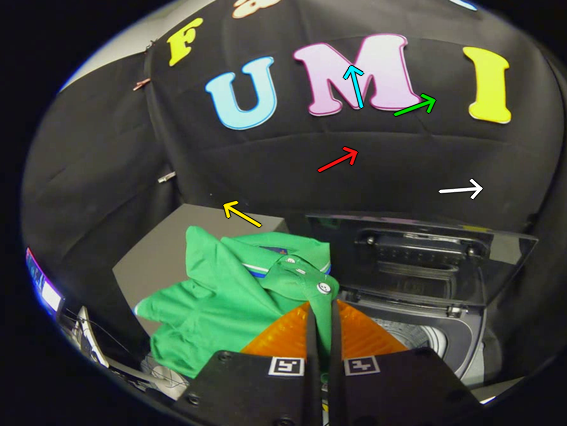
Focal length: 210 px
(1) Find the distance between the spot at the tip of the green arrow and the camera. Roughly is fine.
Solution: Close to 39 cm.
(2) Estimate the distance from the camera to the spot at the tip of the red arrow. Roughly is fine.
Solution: It's about 64 cm away.
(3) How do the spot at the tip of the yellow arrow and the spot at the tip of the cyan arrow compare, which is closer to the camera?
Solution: The nearer one is the spot at the tip of the cyan arrow.
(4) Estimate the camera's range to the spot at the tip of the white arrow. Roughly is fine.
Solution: Somewhere near 47 cm.
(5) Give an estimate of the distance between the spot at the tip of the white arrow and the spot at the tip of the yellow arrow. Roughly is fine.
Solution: My estimate is 124 cm.
